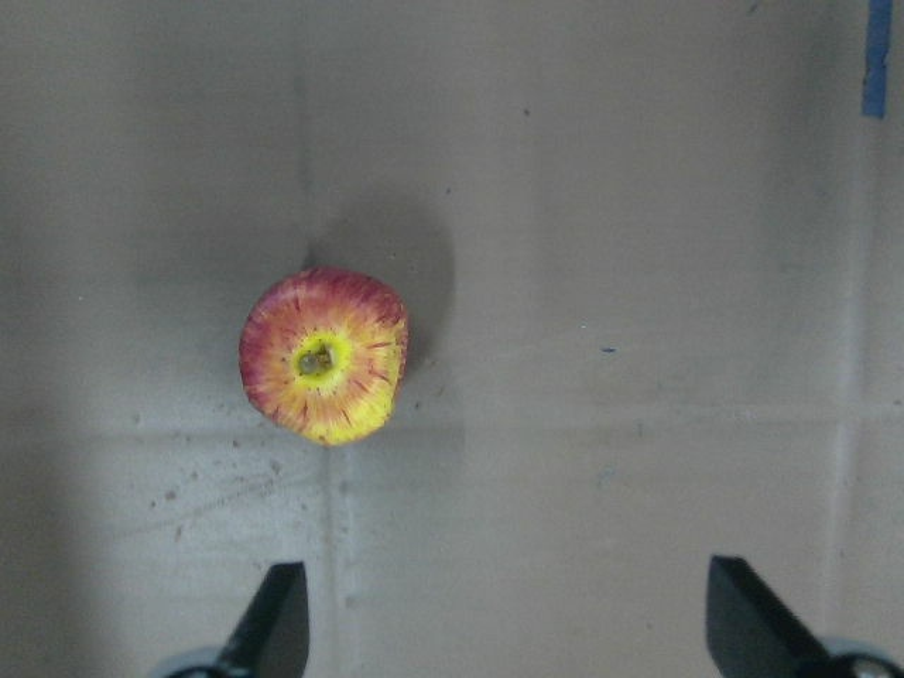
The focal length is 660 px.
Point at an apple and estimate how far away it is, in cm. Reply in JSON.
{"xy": [325, 335], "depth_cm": 24.3}
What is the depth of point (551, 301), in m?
0.30
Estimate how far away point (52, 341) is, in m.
0.30
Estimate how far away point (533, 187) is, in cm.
29.2
